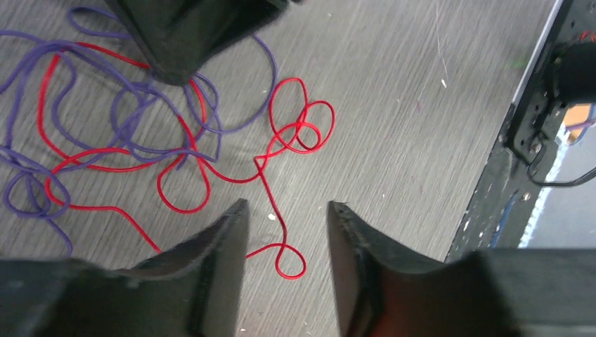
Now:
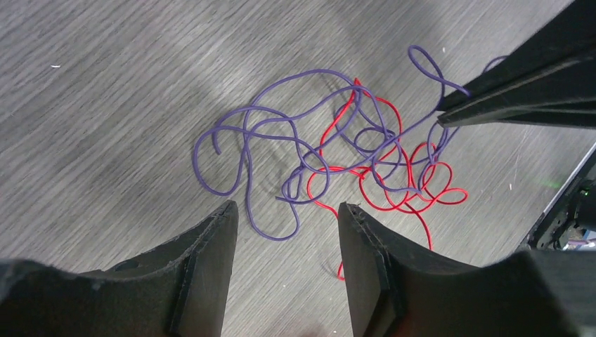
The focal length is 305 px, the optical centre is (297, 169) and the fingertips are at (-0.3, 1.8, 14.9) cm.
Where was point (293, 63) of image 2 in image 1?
out of view
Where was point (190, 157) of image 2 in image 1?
out of view
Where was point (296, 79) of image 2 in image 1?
out of view
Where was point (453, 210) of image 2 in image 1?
[362, 136]
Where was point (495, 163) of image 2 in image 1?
[404, 60]
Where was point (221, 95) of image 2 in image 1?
out of view
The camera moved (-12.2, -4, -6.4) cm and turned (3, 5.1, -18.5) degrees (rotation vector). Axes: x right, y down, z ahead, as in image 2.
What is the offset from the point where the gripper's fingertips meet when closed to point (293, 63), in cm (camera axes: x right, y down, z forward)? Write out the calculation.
Match in image 1: out of view, so can't triangulate
Depth ~ 18.4 cm
Right of the camera = (x - centre x) * depth / focal length = (293 - 297) * 18.4 / 305 = -0.2 cm
Down from the camera = (y - centre y) * depth / focal length = (63 - 169) * 18.4 / 305 = -6.4 cm
Offset = (right, down, depth) - fingertips = (-0.2, -6.4, 18.4) - (-0.3, 1.8, 14.9) = (0.1, -8.2, 3.5) cm
Would closing now pinch that exact spot? no
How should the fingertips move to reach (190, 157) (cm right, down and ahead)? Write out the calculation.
Match in image 1: out of view, so can't triangulate
Depth ~ 16.9 cm
Right of the camera = (x - centre x) * depth / focal length = (190 - 297) * 16.9 / 305 = -5.9 cm
Down from the camera = (y - centre y) * depth / focal length = (157 - 169) * 16.9 / 305 = -0.7 cm
Offset = (right, down, depth) - fingertips = (-5.9, -0.7, 16.9) - (-0.3, 1.8, 14.9) = (-5.6, -2.5, 2.0) cm
Would closing now pinch that exact spot? no
